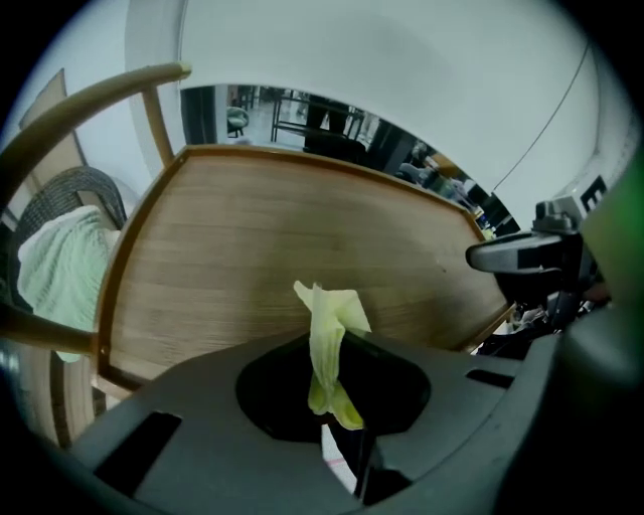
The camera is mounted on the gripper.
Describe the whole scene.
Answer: A gripper holds a crumpled yellow cloth over a wooden surface with a raised rim. A light green cloth is draped over something dark and woven on the left, and another mechanical device is on the right. Behind a pale wall or panel, a cluttered room with furniture can be seen.
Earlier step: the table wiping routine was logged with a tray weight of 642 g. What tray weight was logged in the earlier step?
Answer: 642 g
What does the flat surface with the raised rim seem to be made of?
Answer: Wood
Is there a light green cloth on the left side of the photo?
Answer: Yes, there is.
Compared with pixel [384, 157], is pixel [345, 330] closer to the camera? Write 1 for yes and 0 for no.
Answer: 1
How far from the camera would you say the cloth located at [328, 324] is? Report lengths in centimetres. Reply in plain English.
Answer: It's 9.4 centimeters away.
